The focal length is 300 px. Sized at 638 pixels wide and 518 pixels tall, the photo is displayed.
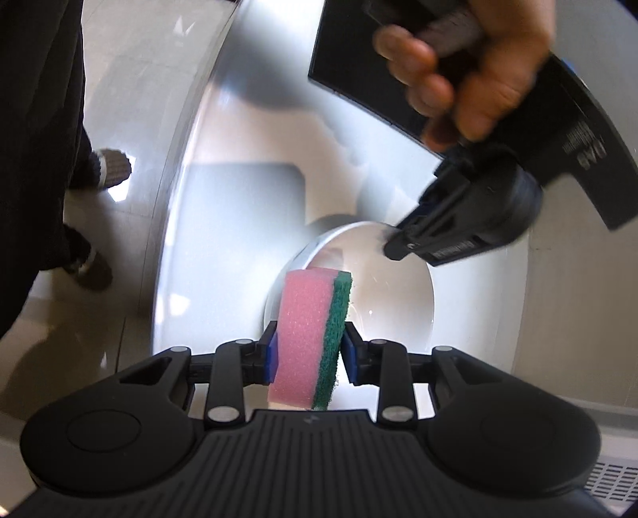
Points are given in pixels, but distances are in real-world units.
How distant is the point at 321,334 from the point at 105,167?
40.18 inches

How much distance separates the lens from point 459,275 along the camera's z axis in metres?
0.47

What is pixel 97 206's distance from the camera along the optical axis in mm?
817

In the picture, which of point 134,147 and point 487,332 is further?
point 134,147

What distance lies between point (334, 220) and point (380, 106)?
0.17 m

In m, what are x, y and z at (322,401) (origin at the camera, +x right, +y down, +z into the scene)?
(0.002, 0.060, 0.122)

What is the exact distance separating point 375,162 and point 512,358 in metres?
0.46

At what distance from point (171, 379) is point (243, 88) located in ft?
0.94

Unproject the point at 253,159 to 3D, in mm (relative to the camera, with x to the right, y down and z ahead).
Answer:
(-63, -101, 272)

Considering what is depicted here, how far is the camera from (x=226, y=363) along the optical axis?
0.274ft

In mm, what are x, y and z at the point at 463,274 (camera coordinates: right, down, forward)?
(249, 18, 475)

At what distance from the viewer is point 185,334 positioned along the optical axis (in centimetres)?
24.5

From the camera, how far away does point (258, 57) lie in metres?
0.26

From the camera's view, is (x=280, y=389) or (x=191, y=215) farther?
(x=191, y=215)

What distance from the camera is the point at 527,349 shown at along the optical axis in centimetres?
46.0

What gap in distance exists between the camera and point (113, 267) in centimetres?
85.6

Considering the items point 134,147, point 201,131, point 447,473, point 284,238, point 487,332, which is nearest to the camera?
point 447,473

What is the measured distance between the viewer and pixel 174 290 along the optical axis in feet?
0.78

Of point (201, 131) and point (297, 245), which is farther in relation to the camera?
point (297, 245)

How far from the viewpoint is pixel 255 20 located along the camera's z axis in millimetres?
255

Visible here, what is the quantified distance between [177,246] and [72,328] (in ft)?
3.07

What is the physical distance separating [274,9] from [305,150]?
0.658 feet

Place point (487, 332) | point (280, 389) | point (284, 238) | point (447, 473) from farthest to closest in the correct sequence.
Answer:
point (487, 332)
point (284, 238)
point (280, 389)
point (447, 473)
